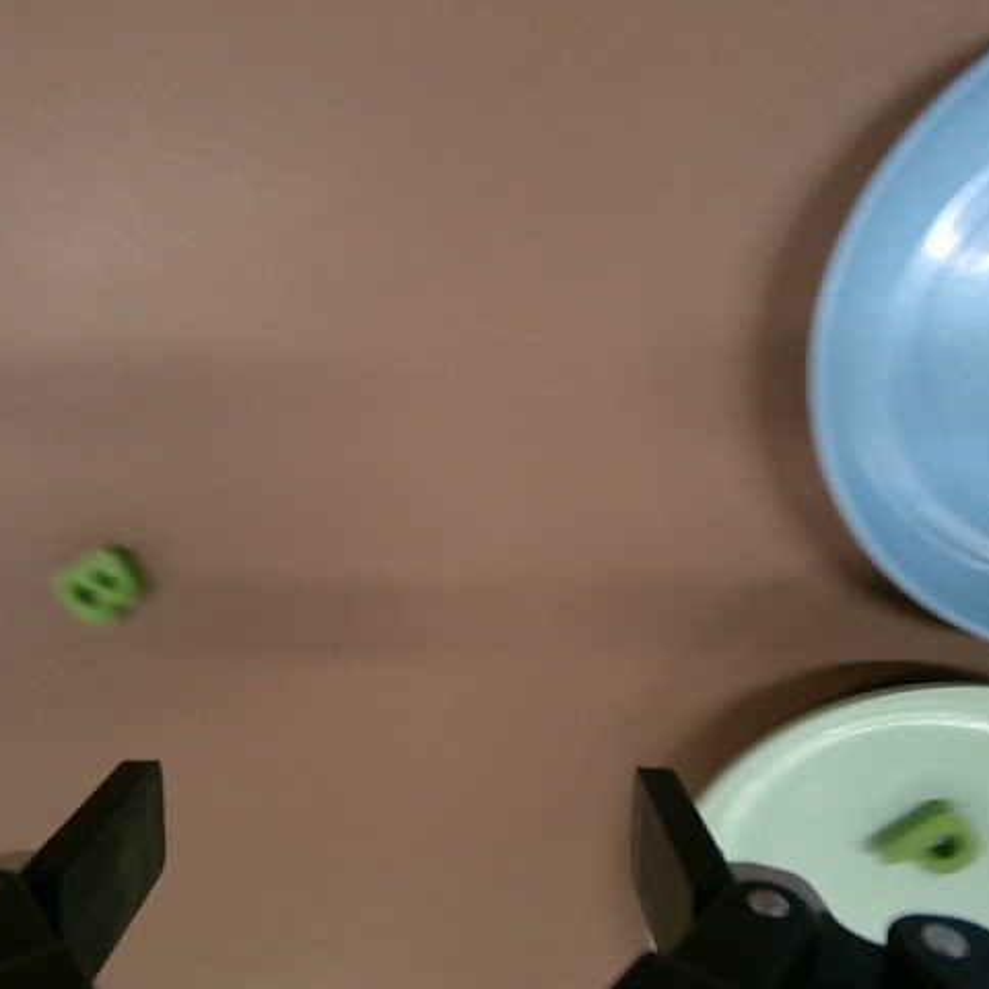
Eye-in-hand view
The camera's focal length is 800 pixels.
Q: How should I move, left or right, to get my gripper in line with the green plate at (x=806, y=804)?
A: right
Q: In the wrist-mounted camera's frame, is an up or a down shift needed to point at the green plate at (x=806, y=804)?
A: down
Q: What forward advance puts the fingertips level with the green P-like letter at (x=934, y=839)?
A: 11.3 cm
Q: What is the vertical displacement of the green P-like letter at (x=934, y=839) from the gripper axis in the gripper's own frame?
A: 6.8 cm down
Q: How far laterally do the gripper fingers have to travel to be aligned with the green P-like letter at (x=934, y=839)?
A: 18.3 cm right
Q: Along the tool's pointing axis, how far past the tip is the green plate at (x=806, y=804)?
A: 12.3 cm
